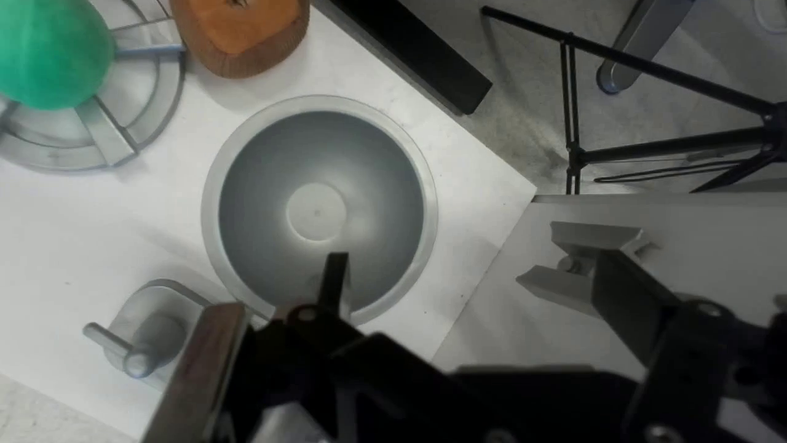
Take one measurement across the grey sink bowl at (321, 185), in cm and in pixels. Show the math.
Physical span ≈ 16.4 cm
Edges: (203, 200), (437, 216)
Apparent span = √((437 − 203)² + (216 − 200)²) = 235 px
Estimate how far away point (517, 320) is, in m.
0.280
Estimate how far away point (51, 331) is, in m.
0.289
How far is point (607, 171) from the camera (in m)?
0.856
